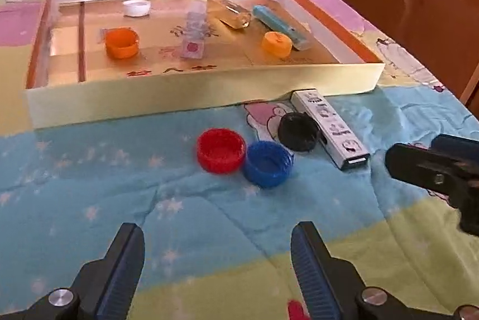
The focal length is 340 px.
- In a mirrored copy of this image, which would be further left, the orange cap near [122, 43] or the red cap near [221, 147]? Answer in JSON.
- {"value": "the red cap"}
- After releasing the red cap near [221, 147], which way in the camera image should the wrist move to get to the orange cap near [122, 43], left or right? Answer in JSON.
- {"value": "left"}
